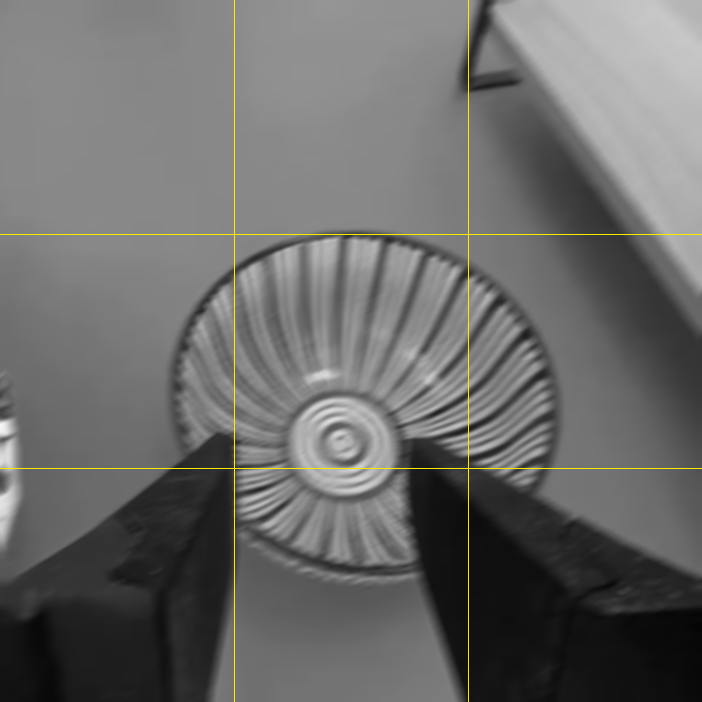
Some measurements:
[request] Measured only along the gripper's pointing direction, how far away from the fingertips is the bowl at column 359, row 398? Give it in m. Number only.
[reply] 0.134
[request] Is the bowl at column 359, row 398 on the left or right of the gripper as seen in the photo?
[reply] right
